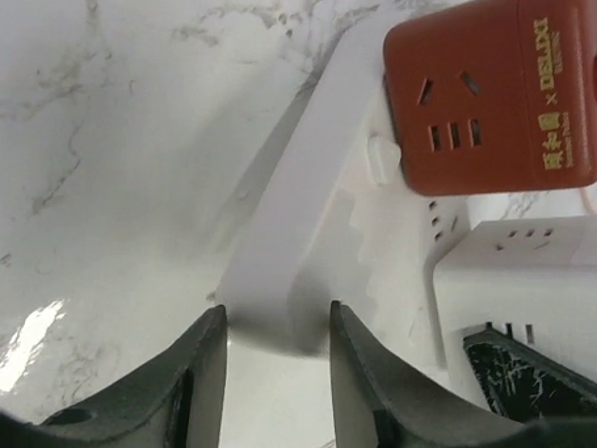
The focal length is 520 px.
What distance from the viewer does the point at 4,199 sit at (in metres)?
0.147

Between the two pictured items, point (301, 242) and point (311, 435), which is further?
point (311, 435)

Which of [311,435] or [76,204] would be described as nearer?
[76,204]

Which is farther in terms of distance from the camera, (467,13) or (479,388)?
(479,388)

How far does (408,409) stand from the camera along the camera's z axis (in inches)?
3.04

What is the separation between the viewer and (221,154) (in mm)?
187

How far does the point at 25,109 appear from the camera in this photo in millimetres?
146

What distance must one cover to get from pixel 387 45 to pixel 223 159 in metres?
0.068

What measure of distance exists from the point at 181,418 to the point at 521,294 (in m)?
0.129

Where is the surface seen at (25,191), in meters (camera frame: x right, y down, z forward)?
(-0.081, -0.010, 0.150)

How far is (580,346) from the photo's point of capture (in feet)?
0.521

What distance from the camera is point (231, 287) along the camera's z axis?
146 millimetres

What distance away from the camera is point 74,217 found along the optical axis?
0.161m

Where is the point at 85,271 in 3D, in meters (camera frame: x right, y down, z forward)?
(-0.070, 0.016, 0.166)

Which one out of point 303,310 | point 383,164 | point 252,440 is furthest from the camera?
point 252,440

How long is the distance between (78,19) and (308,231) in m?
0.091

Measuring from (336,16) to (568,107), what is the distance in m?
0.100

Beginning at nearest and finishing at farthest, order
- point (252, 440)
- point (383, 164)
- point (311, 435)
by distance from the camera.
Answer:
point (383, 164) → point (252, 440) → point (311, 435)

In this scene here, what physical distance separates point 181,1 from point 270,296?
0.099 metres

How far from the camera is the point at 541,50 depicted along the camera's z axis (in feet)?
0.456

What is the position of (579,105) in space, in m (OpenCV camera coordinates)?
(0.074, -0.031, 0.139)

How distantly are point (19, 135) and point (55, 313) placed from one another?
5.7cm

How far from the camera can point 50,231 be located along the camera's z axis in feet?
0.515
